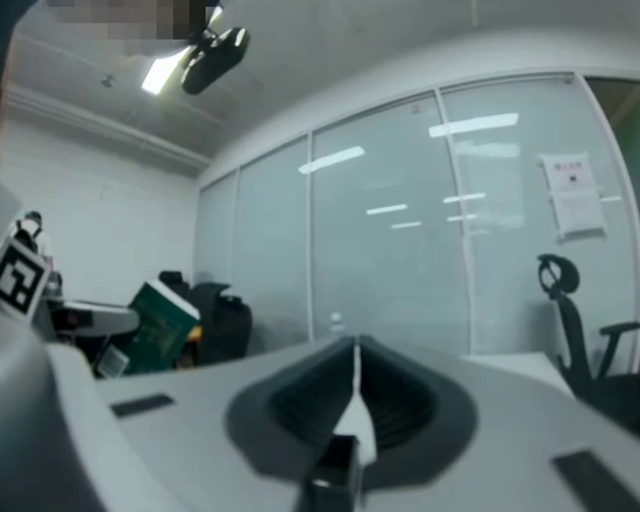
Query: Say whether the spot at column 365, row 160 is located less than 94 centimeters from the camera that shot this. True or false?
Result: False
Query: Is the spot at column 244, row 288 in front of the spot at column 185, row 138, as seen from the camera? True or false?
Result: True
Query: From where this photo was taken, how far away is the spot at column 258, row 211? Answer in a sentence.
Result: Its depth is about 200 centimeters.
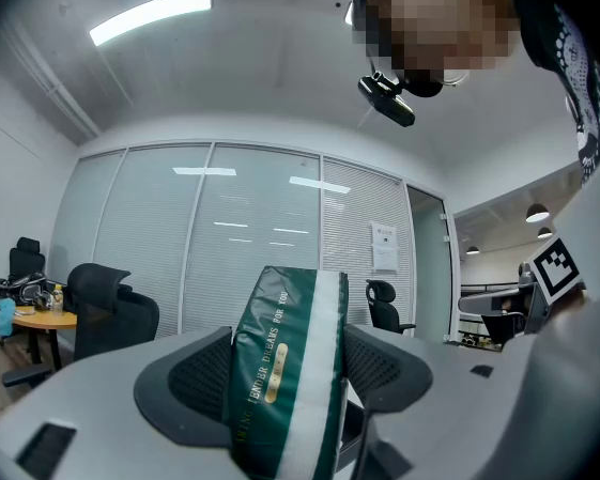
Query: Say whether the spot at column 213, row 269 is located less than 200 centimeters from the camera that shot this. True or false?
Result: True
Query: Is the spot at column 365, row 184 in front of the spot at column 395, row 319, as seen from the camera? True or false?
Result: False
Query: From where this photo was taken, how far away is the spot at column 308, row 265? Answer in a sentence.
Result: Its depth is about 130 centimeters.
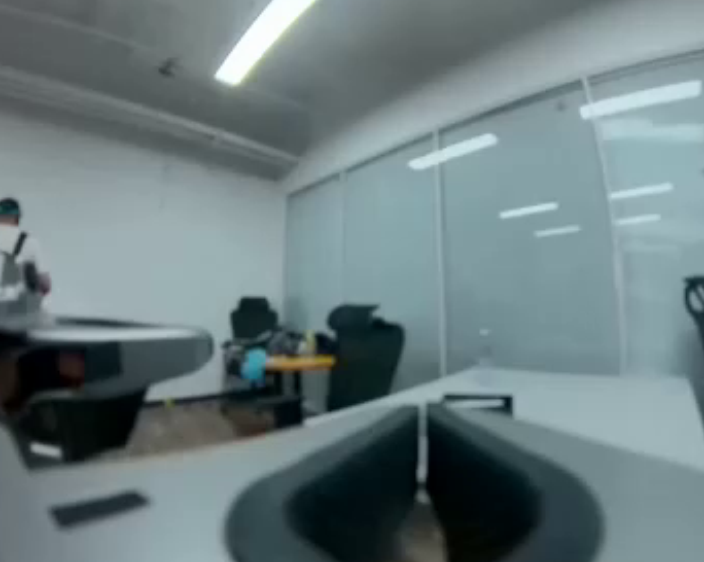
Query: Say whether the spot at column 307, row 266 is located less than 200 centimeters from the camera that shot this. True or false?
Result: False
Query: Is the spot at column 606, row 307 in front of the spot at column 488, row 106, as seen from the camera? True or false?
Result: True
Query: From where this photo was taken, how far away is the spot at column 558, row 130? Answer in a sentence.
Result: Its depth is about 140 centimeters.
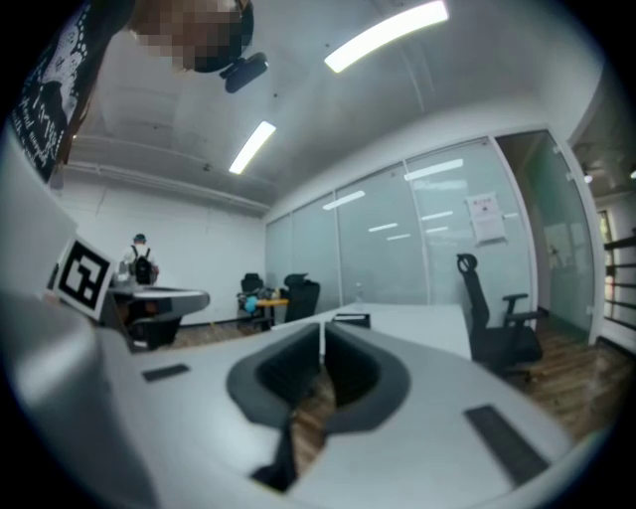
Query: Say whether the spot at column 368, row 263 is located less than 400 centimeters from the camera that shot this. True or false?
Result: True
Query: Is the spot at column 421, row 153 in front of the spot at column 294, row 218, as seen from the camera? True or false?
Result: True
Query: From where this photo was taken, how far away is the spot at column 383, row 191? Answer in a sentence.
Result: Its depth is about 172 centimeters.
